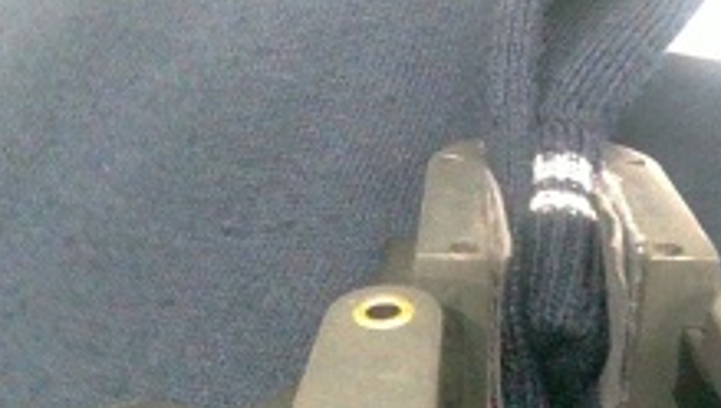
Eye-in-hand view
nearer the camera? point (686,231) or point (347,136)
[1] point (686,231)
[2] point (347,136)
[1]
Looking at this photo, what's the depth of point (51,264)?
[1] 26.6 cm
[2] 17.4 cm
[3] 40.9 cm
[2]
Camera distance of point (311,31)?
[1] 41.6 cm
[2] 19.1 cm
[2]
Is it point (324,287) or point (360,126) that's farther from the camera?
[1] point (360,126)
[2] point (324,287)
[1]
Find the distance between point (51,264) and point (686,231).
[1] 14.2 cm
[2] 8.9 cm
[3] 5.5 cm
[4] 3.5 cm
[1]
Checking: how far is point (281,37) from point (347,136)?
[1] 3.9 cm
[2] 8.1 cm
[1]
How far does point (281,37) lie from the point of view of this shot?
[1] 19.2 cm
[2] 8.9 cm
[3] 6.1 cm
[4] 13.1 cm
[1]
